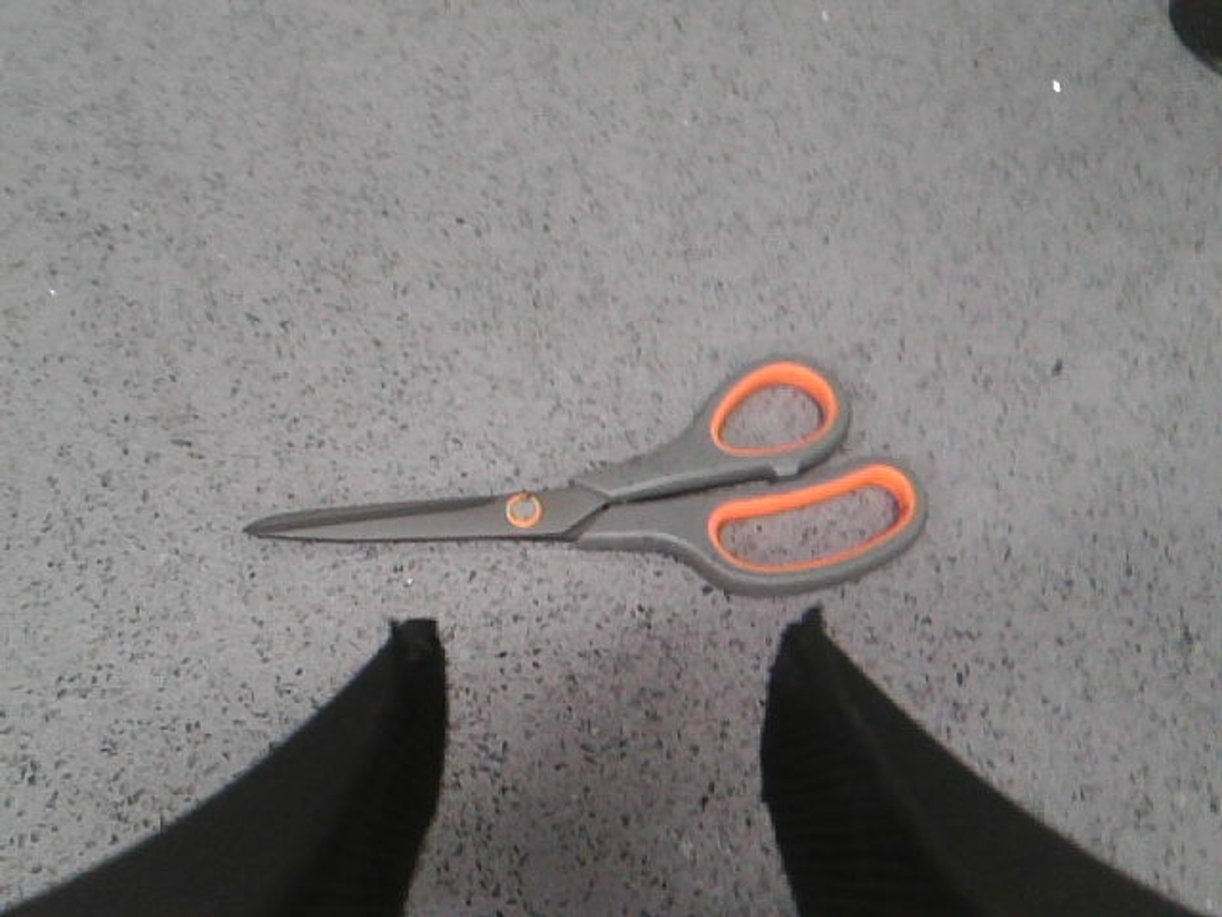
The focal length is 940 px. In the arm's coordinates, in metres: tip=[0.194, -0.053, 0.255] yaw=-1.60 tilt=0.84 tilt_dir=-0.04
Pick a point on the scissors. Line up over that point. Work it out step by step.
Scissors: pixel (669, 501)
Going straight down, the gripper lands at: (579, 812)
Offset right in the image ≈ 0.024 m
Offset up in the image ≈ 0.086 m
Image right, in the arm's axes = (cos(yaw), sin(yaw)) = (cos(-1.60), sin(-1.60)) = (-0.029, -1.000)
Image up, in the arm's axes = (-sin(yaw), cos(yaw)) = (1.000, -0.029)
Move = offset right · image right + offset up · image up = 0.024 · (-0.029, -1.000) + 0.086 · (1.000, -0.029) = (0.085, -0.026) m
New position = tip + move = (0.194, -0.053) + (0.085, -0.026) = (0.279, -0.079) m
Distance to move = √(0.085² + (-0.026)²) = 0.089 m
Lined up to begin with (within 0.02 m)? 0.089 ≥ 0.02, so no
